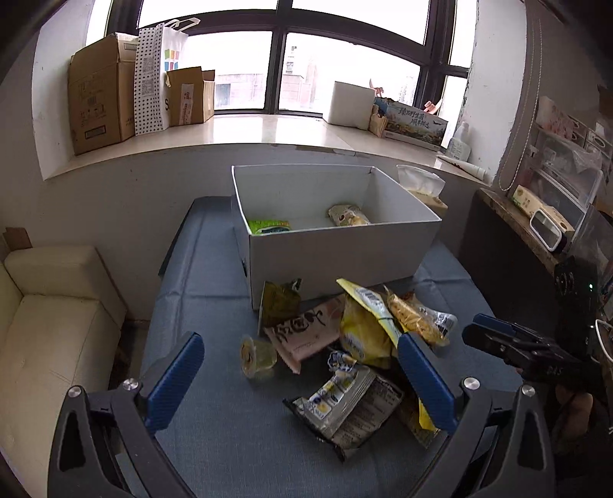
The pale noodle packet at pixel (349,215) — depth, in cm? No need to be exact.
43
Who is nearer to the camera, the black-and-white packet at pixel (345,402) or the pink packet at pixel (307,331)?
black-and-white packet
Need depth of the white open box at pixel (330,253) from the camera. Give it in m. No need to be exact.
0.27
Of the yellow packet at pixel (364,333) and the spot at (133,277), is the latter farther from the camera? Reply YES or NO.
YES
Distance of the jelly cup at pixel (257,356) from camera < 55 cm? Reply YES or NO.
YES
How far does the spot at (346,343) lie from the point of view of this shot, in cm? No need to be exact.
23
